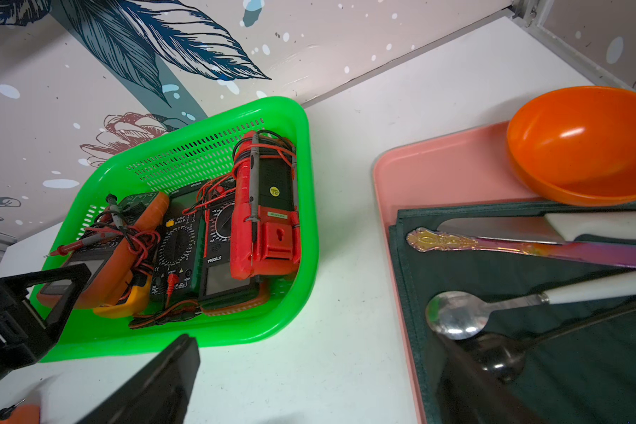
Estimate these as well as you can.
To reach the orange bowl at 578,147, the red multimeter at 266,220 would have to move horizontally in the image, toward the right.
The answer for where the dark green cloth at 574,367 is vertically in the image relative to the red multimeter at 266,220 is down.
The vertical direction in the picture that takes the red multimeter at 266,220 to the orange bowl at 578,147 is up.
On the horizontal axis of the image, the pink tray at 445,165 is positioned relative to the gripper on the right.
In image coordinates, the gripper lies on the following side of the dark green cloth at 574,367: left.
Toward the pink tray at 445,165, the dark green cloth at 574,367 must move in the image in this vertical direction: up.
